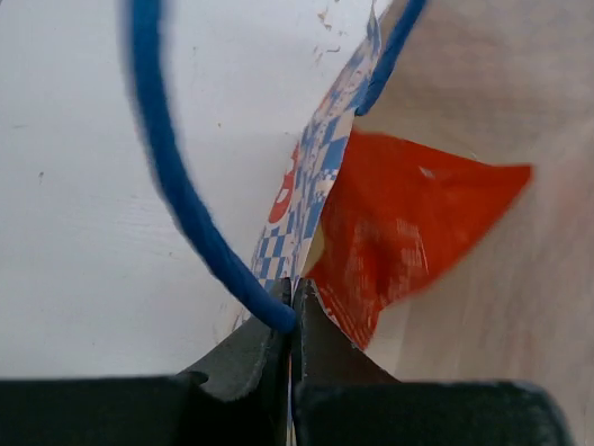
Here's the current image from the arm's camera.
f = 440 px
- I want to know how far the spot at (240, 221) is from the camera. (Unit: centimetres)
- 40.7 centimetres
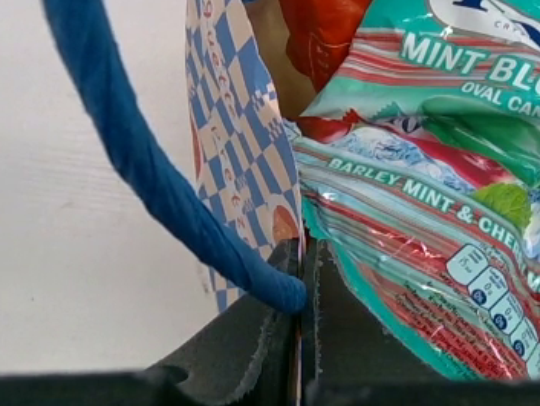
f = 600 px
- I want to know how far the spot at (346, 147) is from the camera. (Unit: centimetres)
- 17.9 centimetres
